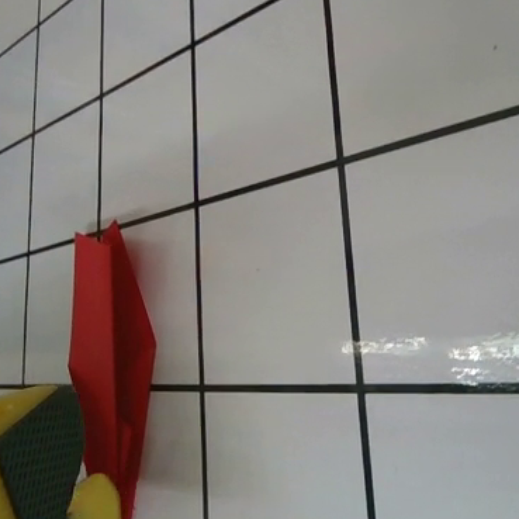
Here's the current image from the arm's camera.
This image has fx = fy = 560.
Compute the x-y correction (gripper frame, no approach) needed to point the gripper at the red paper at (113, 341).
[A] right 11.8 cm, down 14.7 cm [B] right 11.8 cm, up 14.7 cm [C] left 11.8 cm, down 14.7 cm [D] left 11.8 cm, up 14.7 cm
[C]
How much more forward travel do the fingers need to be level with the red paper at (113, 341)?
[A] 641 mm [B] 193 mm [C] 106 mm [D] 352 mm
[B]
